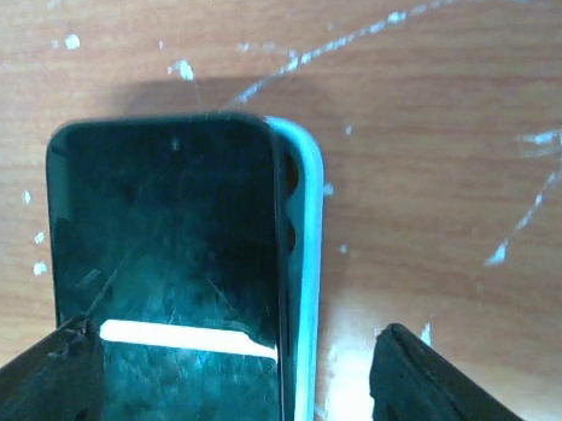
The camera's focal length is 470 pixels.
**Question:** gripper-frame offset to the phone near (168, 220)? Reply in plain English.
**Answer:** 2.0 centimeters to the left, 0.4 centimeters up and 3.8 centimeters forward to reach the phone near (168, 220).

